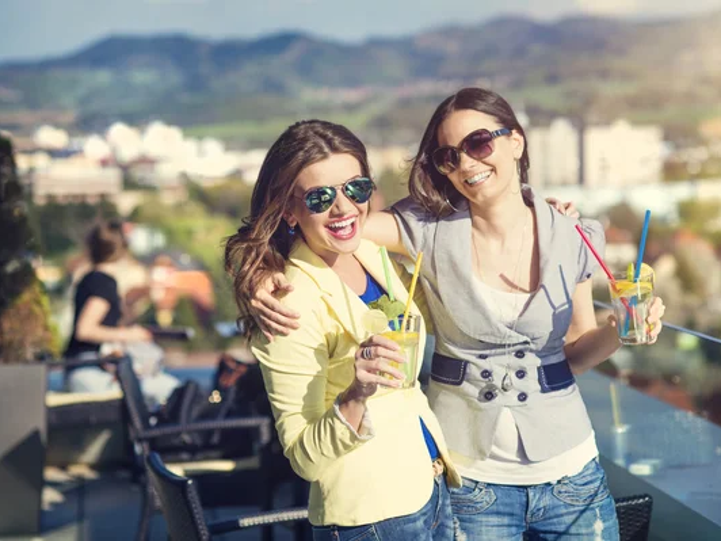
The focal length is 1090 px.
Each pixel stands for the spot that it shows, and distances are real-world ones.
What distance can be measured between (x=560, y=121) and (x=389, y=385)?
29.3m

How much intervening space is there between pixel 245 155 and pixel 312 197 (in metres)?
19.0

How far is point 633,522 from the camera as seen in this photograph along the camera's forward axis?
215cm

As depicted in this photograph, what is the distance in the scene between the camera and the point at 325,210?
1.63 metres

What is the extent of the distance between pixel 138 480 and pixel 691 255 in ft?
105

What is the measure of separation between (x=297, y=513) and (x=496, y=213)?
0.80m

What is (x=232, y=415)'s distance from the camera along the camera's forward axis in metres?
3.49

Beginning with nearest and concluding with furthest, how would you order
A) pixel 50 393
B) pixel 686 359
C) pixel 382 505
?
pixel 382 505 → pixel 686 359 → pixel 50 393

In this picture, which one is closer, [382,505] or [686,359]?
[382,505]

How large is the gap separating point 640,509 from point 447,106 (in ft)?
2.97

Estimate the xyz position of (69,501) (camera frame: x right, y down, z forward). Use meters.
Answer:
(-1.14, 0.90, 4.27)

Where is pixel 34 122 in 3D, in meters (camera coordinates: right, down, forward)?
(-5.30, -2.40, 17.74)

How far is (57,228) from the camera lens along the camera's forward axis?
1656 cm

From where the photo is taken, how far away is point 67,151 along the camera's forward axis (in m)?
17.5

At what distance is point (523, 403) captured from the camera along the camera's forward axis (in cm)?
178

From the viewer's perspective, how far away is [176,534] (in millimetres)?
2070

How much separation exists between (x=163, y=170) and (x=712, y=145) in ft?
66.7

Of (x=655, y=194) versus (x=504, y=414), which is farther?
(x=655, y=194)

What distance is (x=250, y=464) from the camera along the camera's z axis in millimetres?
3279

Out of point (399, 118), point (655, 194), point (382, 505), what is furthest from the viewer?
point (655, 194)

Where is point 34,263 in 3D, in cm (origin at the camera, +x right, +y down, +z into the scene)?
(-138, -3, 462)

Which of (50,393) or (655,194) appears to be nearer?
(50,393)

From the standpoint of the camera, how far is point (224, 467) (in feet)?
10.6
